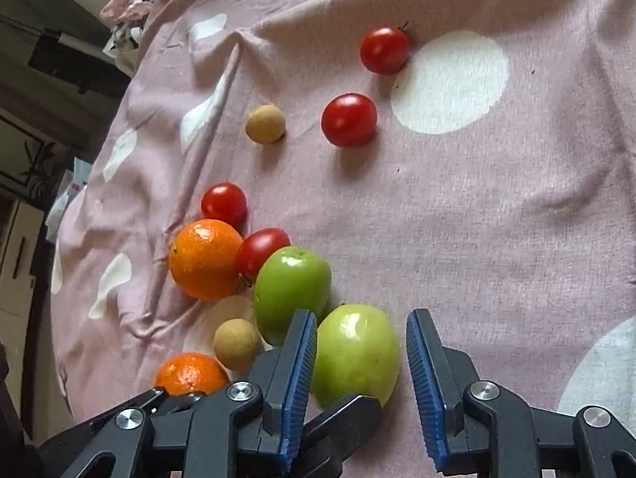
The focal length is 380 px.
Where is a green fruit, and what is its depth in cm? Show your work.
Location: (293, 279)
Opposite edges: (254, 314), (327, 263)
Apparent span = sqrt((327 - 254)**2 + (314 - 263)**2) = 89 px
Physical span ~ 3.9 cm
Distance from the camera = focal length * physical span / apparent span = 380 * 3.9 / 89 = 16.7 cm
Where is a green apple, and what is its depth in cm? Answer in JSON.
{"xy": [358, 352], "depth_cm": 12.7}
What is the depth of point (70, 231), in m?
0.38
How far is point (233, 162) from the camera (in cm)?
24.6
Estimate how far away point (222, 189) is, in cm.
21.7
